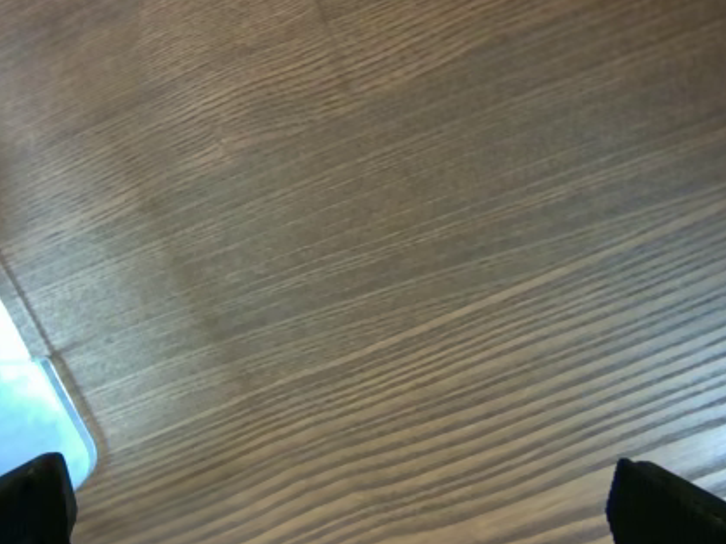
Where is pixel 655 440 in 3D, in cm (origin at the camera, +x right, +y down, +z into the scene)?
(15.2, 8.8, 29.1)

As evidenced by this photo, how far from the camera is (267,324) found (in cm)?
30.4

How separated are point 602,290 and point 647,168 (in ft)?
0.21

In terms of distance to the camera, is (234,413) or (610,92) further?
(234,413)

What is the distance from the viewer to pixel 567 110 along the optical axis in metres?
0.29

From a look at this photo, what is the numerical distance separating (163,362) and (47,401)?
7.3 cm

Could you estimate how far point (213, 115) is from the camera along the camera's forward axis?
0.988 feet

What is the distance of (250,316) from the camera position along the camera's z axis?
0.30 metres

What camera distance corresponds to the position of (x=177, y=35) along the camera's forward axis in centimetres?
30.1

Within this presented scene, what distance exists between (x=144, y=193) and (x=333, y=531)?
21.2 cm

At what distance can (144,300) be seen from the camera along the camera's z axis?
0.31 metres

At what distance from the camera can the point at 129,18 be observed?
303 millimetres

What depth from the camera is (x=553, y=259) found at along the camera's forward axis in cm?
29.1

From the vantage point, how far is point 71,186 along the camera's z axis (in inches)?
12.17

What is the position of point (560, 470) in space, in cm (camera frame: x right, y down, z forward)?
(10.4, 10.4, 29.5)

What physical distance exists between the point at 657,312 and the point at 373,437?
0.16m

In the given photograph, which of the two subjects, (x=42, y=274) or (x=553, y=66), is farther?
(x=42, y=274)

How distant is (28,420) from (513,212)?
0.29m

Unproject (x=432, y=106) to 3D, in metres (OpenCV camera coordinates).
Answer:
(0.036, -0.086, 0.292)

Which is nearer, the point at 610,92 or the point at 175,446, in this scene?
the point at 610,92

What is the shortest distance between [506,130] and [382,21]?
8.6cm
